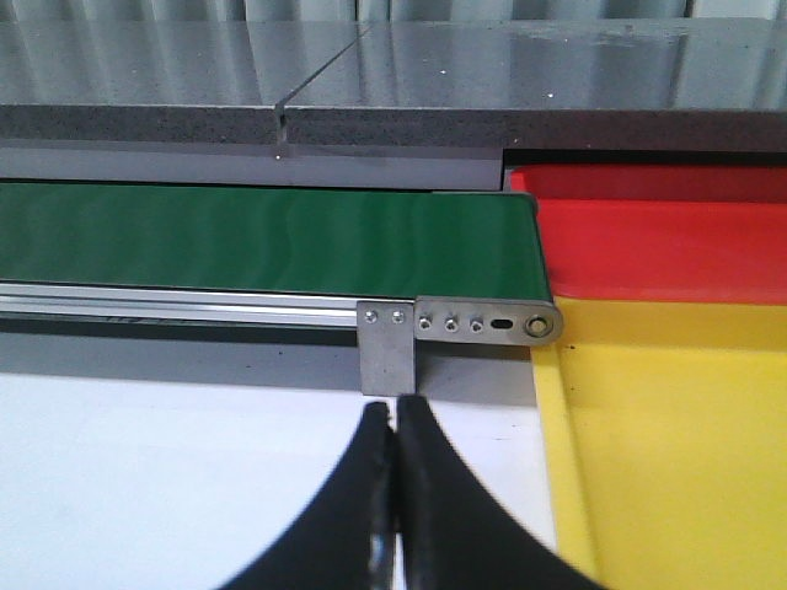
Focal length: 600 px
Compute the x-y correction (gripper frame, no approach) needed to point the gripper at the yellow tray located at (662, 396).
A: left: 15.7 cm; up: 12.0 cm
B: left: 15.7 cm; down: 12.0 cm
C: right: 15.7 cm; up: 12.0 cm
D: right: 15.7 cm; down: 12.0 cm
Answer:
D
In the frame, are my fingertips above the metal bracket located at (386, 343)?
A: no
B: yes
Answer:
A
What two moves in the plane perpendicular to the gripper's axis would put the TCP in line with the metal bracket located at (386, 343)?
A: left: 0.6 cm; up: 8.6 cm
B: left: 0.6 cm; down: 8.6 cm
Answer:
B
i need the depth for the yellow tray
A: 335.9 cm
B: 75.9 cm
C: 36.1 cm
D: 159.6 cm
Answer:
C
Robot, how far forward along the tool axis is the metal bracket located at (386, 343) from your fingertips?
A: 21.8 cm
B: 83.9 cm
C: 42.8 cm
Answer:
A
